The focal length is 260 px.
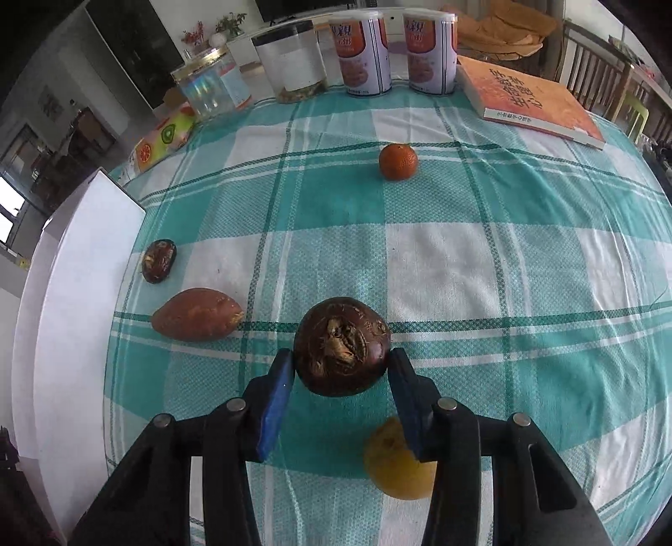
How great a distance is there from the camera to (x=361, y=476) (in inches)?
4.94

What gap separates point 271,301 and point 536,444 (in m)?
0.172

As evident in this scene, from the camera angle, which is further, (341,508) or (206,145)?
(206,145)

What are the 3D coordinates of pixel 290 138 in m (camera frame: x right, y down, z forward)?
(-0.056, -0.166, 0.247)

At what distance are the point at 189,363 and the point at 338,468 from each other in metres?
0.135

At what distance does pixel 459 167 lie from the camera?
0.193 meters

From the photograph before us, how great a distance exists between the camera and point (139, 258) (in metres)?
0.235

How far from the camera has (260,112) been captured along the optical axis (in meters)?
0.291

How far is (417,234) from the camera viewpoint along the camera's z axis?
0.578ft

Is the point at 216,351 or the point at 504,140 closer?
the point at 216,351

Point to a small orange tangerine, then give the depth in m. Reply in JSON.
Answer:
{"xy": [398, 161], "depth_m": 0.182}

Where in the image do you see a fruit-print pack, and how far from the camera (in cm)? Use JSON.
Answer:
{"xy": [164, 139], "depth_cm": 28.7}

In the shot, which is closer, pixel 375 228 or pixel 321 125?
pixel 375 228

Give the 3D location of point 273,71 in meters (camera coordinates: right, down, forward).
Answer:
(-0.091, -0.296, 0.250)

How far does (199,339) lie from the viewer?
6.23 inches

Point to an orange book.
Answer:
(529, 98)

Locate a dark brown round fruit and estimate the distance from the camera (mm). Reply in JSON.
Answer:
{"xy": [341, 346], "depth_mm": 108}

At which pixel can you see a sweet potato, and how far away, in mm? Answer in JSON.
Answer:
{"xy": [197, 313], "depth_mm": 147}

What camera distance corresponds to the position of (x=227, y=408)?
0.073 metres

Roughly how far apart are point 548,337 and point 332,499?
0.576 ft

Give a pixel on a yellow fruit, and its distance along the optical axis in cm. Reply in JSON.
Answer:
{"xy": [397, 462], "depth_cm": 9.2}

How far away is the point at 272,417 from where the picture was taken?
0.077m

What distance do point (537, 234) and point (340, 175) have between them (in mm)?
173
